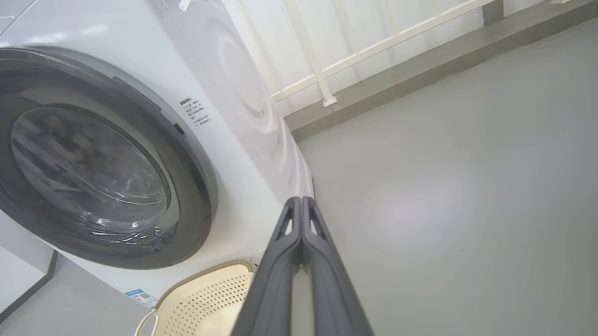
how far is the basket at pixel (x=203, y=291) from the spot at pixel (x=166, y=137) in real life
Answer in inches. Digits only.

17.4

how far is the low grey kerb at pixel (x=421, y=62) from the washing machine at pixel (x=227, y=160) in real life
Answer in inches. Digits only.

46.4

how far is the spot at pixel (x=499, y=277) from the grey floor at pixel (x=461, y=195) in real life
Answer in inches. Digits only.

9.0

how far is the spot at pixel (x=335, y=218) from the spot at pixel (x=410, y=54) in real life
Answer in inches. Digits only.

41.9

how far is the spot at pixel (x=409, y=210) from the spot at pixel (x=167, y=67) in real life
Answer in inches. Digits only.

24.4

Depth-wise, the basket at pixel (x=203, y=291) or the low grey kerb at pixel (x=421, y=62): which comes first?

basket

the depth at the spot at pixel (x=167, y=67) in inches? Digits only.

14.0

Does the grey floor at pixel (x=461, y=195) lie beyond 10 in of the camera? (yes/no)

Yes.

